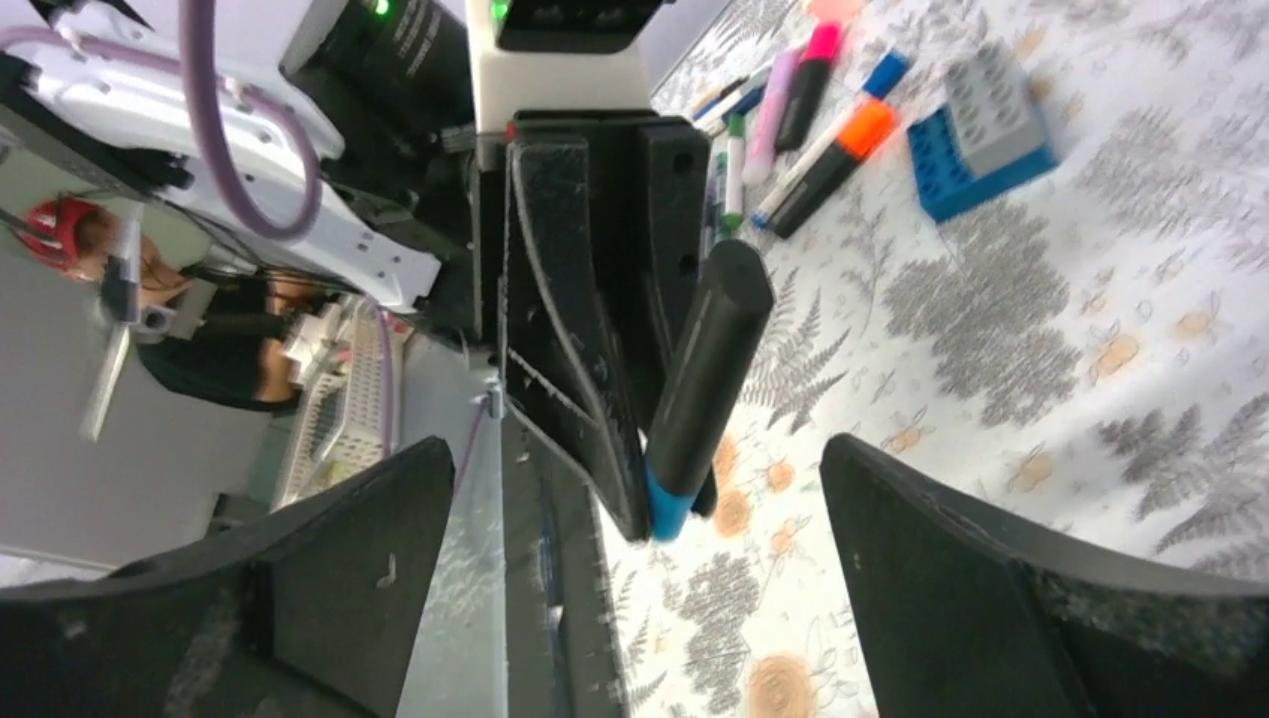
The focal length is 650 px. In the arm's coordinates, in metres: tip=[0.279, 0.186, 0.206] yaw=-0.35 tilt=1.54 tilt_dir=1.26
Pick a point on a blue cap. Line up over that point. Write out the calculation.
Blue cap: pixel (892, 68)
Going straight down, the gripper lands at: (1013, 616)
Offset right in the image ≈ 0.045 m (measured in the arm's xy plane; from this camera angle, the point appears left of the landing spot)
Offset up in the image ≈ 0.340 m
Image right, in the arm's axes = (cos(yaw), sin(yaw)) = (cos(-0.35), sin(-0.35)) = (0.939, -0.343)
Image up, in the arm's axes = (-sin(yaw), cos(yaw)) = (0.343, 0.939)
Move = offset right × image right + offset up × image up = 0.045 × (0.939, -0.343) + 0.340 × (0.343, 0.939) = (0.159, 0.304) m
New position = tip + move = (0.279, 0.186) + (0.159, 0.304) = (0.438, 0.490) m
Length of the move = √(0.159² + 0.304²) = 0.343 m
Lined up already (within 0.02 m)? 0.343 ≥ 0.02, so no
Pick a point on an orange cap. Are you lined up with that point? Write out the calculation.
Orange cap: pixel (870, 126)
Going straight down, the gripper lands at: (1013, 616)
Offset right in the image ≈ 0.020 m (measured in the arm's xy plane; from this camera angle, the point appears left of the landing spot)
Offset up in the image ≈ 0.301 m
Image right, in the arm's axes = (cos(yaw), sin(yaw)) = (cos(-0.35), sin(-0.35)) = (0.939, -0.343)
Image up, in the arm's axes = (-sin(yaw), cos(yaw)) = (0.343, 0.939)
Move = offset right × image right + offset up × image up = 0.020 × (0.939, -0.343) + 0.301 × (0.343, 0.939) = (0.122, 0.276) m
New position = tip + move = (0.279, 0.186) + (0.122, 0.276) = (0.401, 0.462) m
Length of the move = √(0.122² + 0.276²) = 0.302 m
Lined up (within 0.02 m)? 0.302 ≥ 0.02, so no
